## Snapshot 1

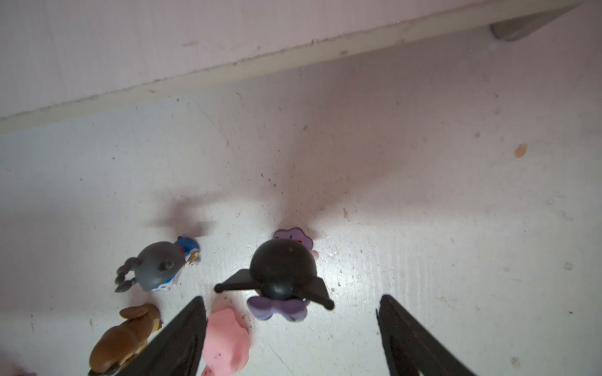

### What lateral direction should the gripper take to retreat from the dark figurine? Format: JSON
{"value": "right"}

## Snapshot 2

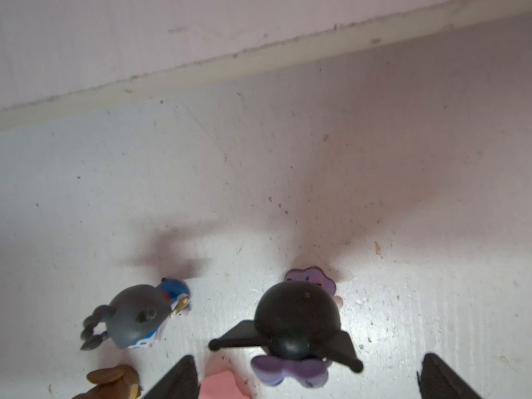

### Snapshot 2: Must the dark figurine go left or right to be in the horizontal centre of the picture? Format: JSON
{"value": "right"}

